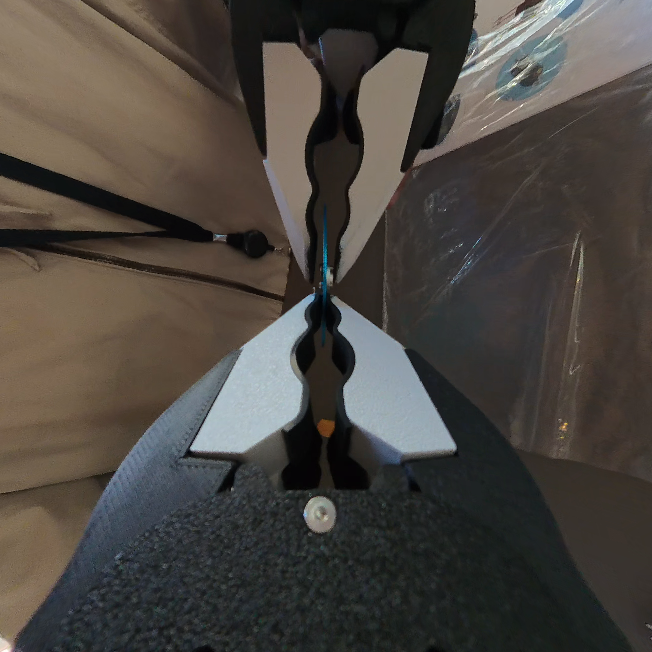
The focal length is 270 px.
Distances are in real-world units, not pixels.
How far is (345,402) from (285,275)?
30.1 centimetres

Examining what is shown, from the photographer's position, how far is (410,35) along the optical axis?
105mm

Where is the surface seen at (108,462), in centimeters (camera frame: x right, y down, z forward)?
(-20.9, 13.1, 26.4)

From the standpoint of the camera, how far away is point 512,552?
0.04 metres

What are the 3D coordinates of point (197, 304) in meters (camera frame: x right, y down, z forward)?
(-0.140, -0.024, 0.298)

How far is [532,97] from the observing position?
19.1 centimetres

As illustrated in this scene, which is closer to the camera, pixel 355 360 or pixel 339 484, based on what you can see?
pixel 355 360

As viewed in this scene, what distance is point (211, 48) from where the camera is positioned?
26.2 centimetres

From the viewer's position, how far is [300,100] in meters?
0.12

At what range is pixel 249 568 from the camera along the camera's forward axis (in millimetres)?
43

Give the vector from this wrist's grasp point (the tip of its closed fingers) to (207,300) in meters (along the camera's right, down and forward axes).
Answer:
(-0.131, -0.013, 0.152)

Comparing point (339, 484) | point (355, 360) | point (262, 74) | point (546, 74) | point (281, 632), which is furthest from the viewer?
point (339, 484)

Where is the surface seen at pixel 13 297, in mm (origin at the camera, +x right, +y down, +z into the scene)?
(-235, -21, 206)

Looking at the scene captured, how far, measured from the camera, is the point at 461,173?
0.723 ft

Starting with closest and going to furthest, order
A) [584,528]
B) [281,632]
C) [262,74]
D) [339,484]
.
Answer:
[281,632]
[262,74]
[584,528]
[339,484]

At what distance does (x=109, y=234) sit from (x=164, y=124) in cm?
11.4

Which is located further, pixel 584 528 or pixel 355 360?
pixel 584 528

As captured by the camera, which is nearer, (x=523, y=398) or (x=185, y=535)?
(x=185, y=535)

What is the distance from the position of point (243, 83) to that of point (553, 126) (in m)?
0.20

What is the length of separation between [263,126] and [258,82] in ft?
0.05

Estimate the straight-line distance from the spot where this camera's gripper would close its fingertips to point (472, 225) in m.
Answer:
0.14

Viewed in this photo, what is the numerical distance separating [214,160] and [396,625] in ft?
1.14

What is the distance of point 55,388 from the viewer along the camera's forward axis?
0.23 m

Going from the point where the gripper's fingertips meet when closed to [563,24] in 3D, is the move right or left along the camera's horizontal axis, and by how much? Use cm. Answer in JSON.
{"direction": "right", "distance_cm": 15.8}

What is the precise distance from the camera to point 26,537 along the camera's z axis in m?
0.22

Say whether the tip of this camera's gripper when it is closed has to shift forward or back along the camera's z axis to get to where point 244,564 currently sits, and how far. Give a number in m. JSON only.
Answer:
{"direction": "back", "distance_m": 0.109}
